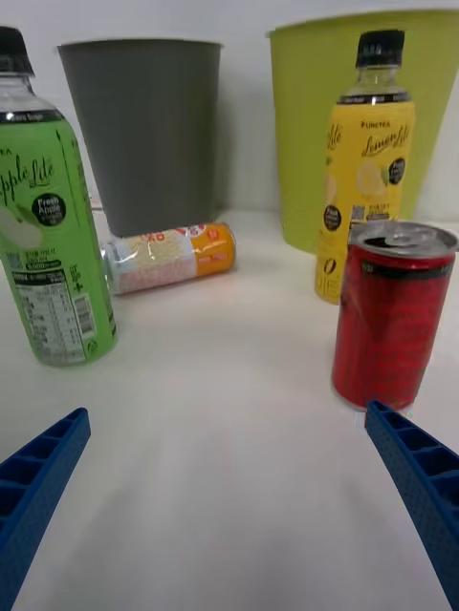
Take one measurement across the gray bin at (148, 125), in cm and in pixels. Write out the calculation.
True span ~ 16.8 cm
Edge pixels: (84, 138), (215, 138)
Span in pixels = 215 - 84 = 131 px
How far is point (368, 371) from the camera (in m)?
0.209
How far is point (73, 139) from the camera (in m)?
0.224
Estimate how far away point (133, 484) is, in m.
0.190
